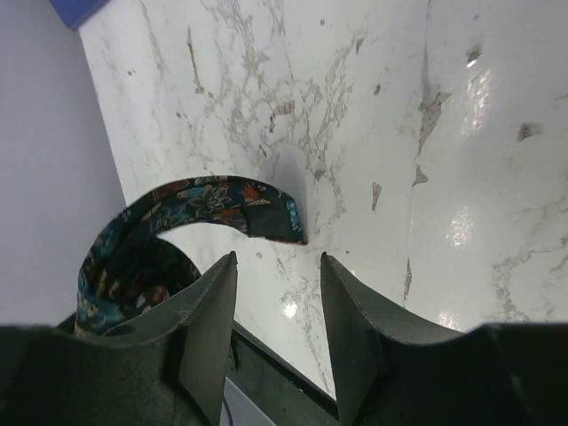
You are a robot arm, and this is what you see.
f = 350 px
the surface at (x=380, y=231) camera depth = 24.9 cm
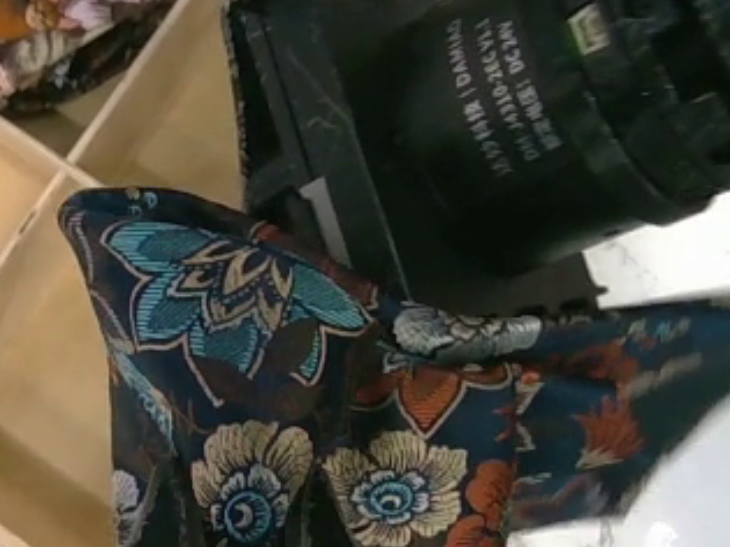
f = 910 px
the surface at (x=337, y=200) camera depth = 17.3 cm
